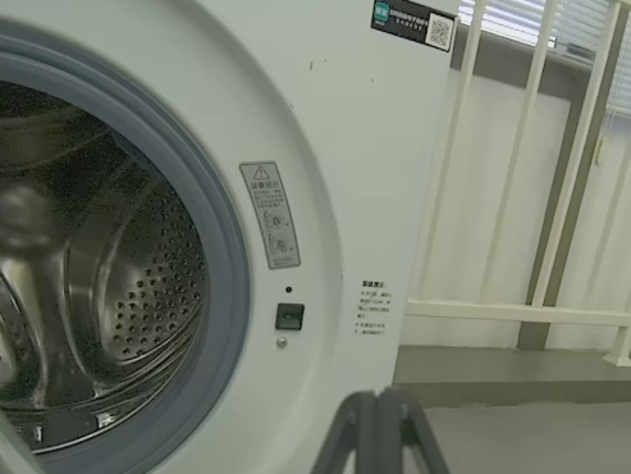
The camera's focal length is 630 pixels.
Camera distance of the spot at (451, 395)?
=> Roughly 140.6 centimeters.
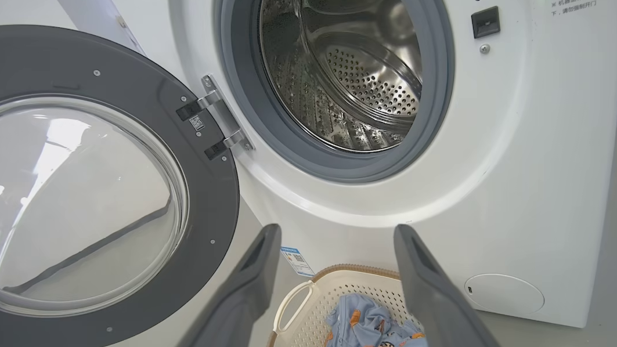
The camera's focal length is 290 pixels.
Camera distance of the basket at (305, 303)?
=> Roughly 49.8 centimeters.
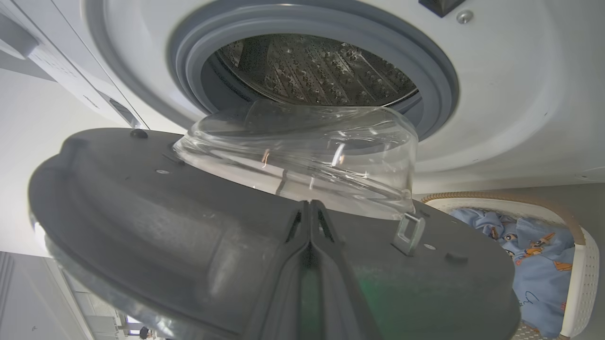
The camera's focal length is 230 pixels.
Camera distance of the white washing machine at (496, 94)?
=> Roughly 18.7 centimeters.
